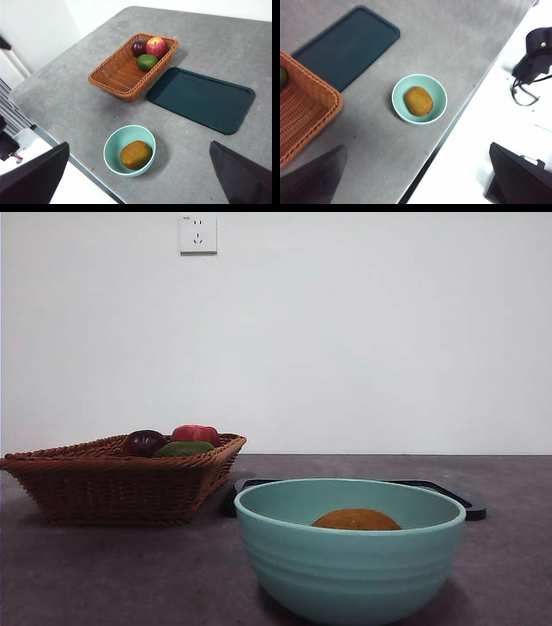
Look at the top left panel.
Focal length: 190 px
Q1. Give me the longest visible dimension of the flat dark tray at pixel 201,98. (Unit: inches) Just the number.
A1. 10.6

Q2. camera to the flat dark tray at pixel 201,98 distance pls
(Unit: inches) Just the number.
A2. 21.2

